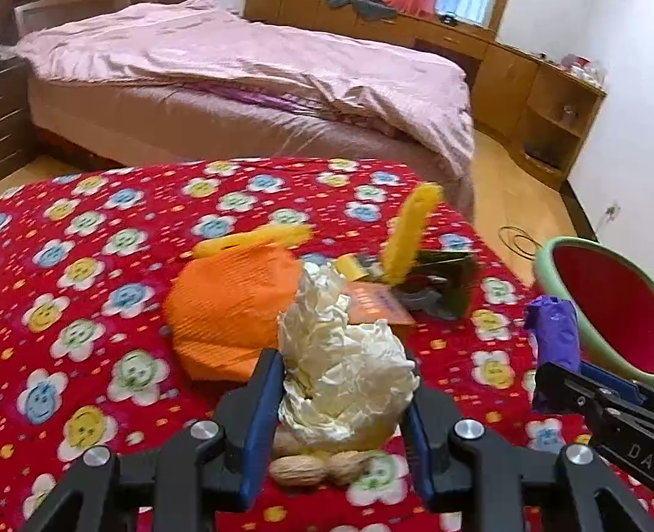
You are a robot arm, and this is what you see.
depth from camera for the surface at (386, 308) Answer: 23.2 centimetres
Which is closer to where the photo was taken from, the surface at (277, 234) or the surface at (330, 285)? Answer: the surface at (330, 285)
Give the depth of the orange bag relative to the camera. Write 'missing' for anything that's not in the picture. Answer: 21.7 centimetres
Is the surface at (497, 144) farther from the camera than the pink bed near (238, 69), or is it the other way around? Write 'missing' for anything that's not in the picture. Answer: the surface at (497, 144)
Can you see whether the purple packet or the surface at (411, 41) is farther from the camera? Write 'missing' for anything that's not in the picture. Answer: the surface at (411, 41)
